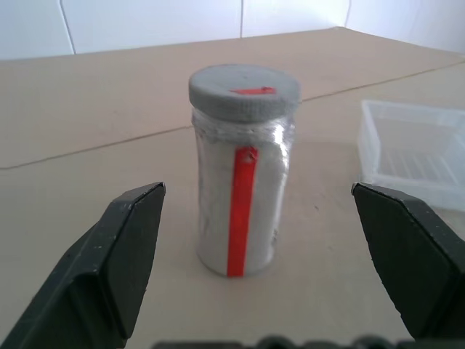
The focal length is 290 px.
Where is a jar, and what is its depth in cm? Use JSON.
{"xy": [244, 182], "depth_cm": 14.4}
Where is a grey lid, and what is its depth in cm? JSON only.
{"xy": [244, 89], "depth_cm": 12.7}
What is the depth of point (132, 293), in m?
0.073
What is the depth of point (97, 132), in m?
0.324
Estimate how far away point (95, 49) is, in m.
0.612
